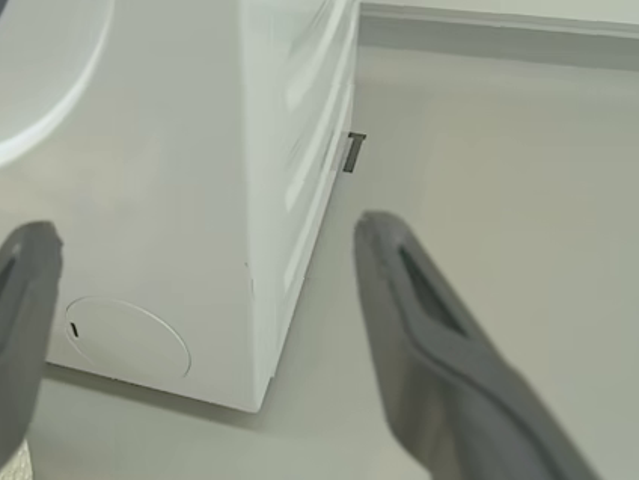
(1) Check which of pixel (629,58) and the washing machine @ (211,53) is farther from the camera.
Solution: pixel (629,58)
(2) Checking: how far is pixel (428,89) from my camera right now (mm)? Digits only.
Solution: 1043
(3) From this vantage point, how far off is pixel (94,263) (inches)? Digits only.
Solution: 21.2
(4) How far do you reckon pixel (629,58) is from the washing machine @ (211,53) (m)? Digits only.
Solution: 0.886
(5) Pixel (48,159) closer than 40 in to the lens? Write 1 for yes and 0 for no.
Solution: 1
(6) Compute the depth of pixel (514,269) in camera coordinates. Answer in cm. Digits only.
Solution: 79.9
